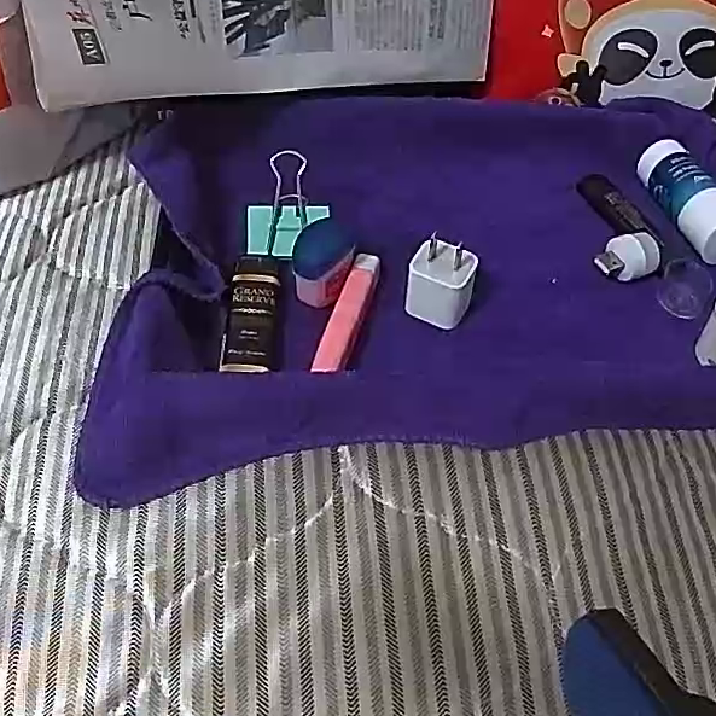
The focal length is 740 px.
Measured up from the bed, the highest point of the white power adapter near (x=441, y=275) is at 3.7 centimeters.
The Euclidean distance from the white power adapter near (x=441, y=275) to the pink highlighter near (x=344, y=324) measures 4.9 centimeters.
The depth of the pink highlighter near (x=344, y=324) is 32.4 centimeters.
